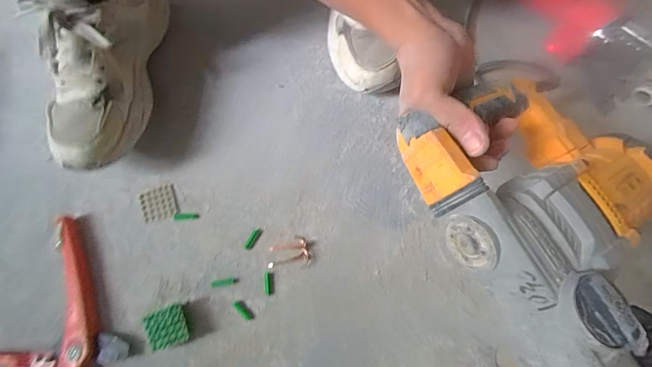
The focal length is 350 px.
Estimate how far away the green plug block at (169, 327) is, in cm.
39.3
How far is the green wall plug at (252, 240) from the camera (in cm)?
42.6
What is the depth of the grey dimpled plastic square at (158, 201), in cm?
44.3
